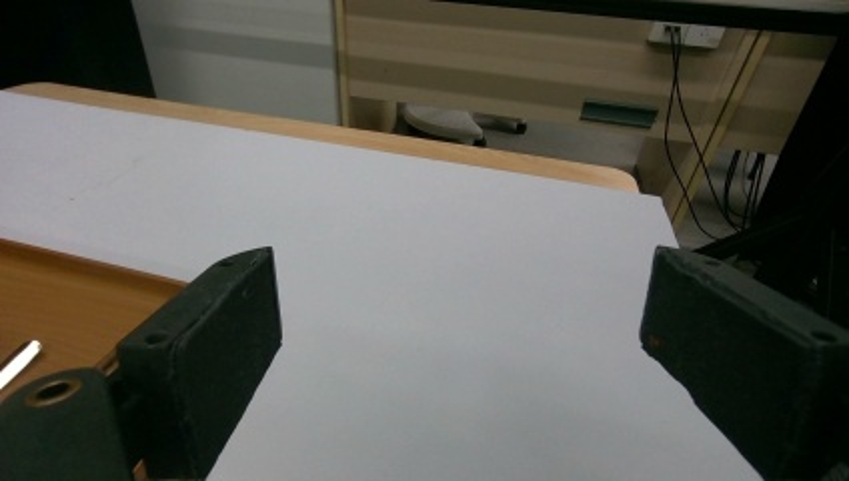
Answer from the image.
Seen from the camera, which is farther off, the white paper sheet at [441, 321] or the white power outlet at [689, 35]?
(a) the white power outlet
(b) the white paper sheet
a
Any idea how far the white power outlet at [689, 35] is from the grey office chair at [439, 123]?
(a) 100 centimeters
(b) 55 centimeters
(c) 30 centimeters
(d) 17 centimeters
a
